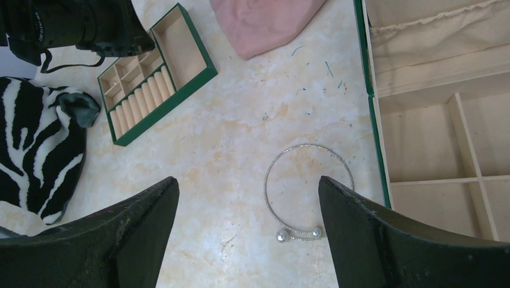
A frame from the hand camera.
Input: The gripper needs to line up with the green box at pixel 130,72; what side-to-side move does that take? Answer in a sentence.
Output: I'd say 21.7 centimetres to the left.
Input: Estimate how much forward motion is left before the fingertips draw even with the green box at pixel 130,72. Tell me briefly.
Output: Looks like 31.6 centimetres.
